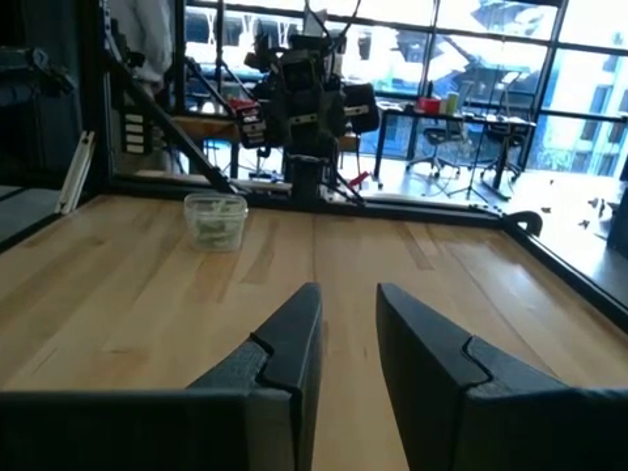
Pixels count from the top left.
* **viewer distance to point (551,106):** 172 inches
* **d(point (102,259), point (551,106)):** 193 inches
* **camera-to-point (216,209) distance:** 22 inches
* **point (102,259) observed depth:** 20 inches
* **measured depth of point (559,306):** 20 inches
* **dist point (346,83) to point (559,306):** 15 inches
